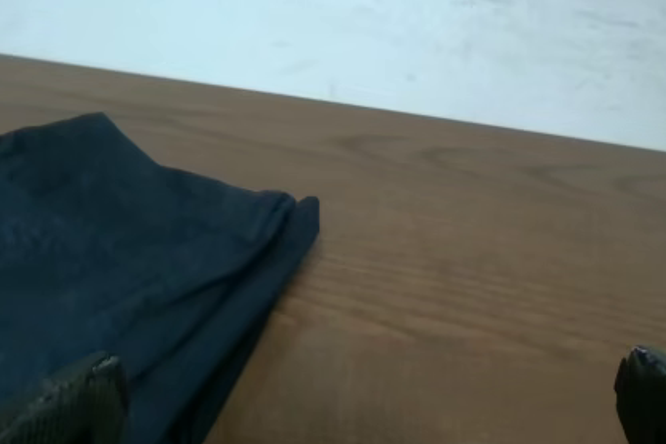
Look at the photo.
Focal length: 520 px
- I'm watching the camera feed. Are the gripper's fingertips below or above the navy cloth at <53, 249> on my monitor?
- The gripper's fingertips appear below the navy cloth at <53, 249> in the camera image.
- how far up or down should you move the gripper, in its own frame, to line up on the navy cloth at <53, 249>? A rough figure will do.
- It's 3 in down.
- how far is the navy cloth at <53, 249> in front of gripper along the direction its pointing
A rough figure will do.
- Close to 7 in.
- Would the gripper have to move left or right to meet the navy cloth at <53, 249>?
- That's left.
